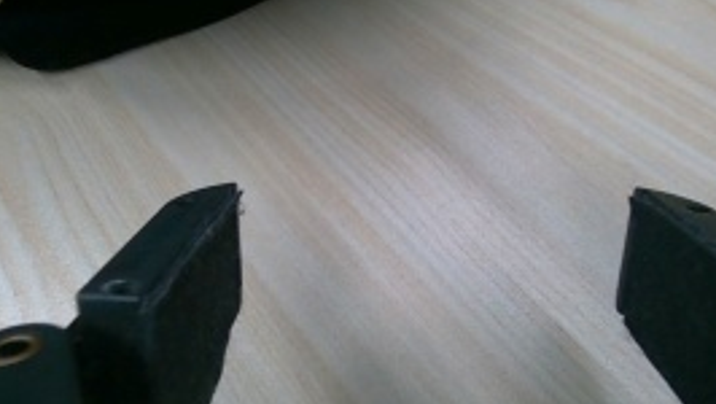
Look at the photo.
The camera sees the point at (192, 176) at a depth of 0.15 meters.
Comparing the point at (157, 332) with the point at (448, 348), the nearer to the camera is the point at (157, 332).
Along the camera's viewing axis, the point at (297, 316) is 0.13 meters out.
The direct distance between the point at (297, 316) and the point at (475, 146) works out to 0.06 meters.
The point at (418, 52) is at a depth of 0.16 meters.
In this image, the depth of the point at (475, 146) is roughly 0.15 meters.
